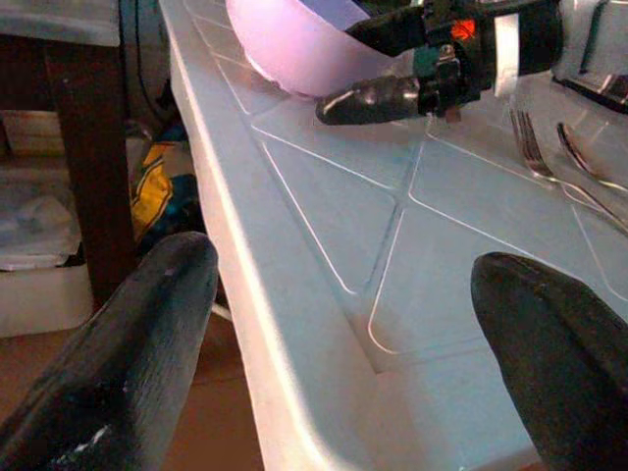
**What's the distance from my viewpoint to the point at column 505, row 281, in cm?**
Approx. 8.7 centimetres.

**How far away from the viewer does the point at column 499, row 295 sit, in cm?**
Approx. 8.9 centimetres.

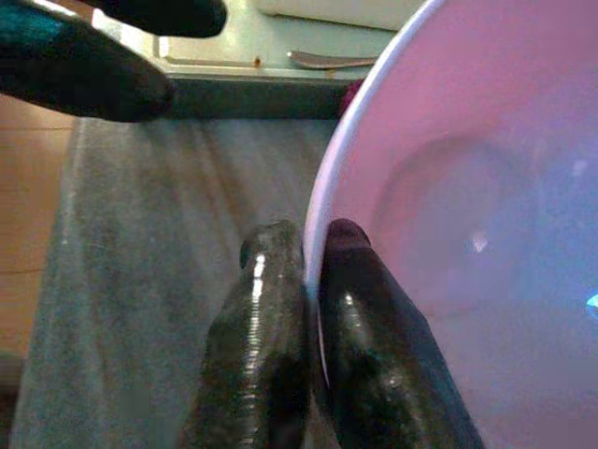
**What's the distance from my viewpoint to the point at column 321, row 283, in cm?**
Approx. 7.1 centimetres.

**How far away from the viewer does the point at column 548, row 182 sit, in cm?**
Approx. 13.3 centimetres.

